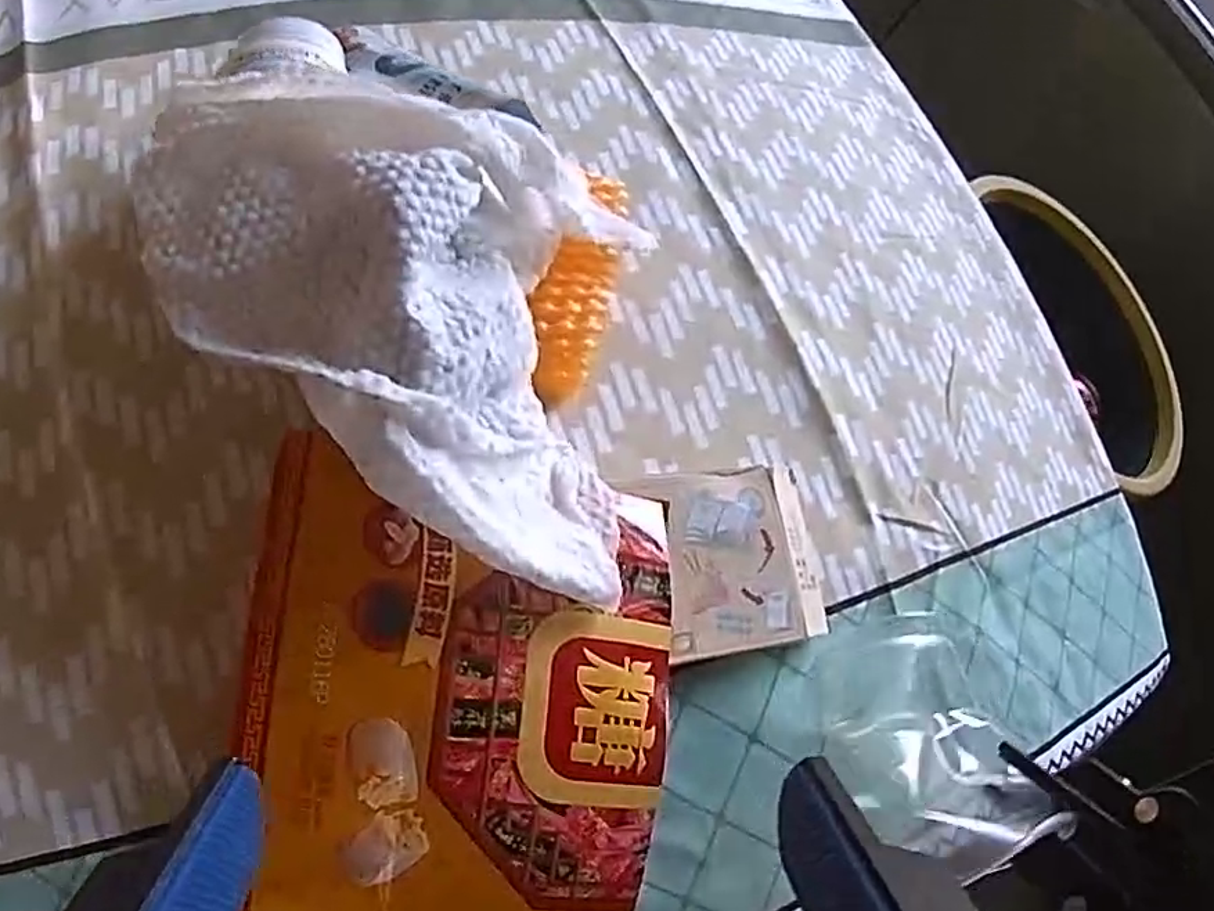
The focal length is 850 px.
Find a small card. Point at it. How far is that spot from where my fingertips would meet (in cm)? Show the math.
Where the fingertips would meet: pixel (517, 779), depth ≈ 13.1 cm
Small card: pixel (735, 551), depth ≈ 25.1 cm
Forward = object depth - fingertip depth = 25.1 - 13.1 = 12.0 cm
Right of the fingertips ≈ 6.5 cm
Down from the fingertips ≈ -3.7 cm
Distance = √(forward² + right² + down²) = √(12.0² + 6.5² + (-3.7)²) = 14.1 cm
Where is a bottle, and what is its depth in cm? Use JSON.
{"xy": [292, 46], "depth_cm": 21.0}
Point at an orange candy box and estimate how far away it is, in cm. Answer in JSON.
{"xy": [445, 731], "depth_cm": 19.7}
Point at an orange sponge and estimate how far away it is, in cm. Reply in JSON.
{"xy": [583, 302], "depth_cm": 25.3}
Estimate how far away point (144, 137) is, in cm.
25.3
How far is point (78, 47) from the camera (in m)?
0.257
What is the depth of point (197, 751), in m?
0.207
